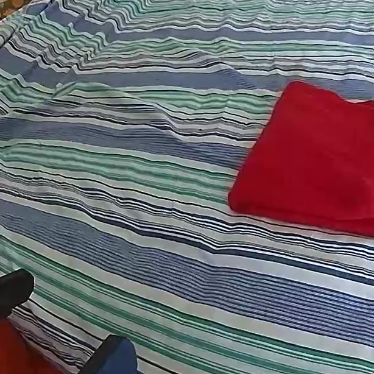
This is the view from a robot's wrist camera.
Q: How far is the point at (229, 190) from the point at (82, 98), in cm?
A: 43 centimetres.
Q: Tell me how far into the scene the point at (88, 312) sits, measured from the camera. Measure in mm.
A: 412 millimetres.
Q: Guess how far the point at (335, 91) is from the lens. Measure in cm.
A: 57 centimetres.
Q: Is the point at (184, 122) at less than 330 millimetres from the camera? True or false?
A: False.
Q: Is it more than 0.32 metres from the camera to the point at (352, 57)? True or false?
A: True.
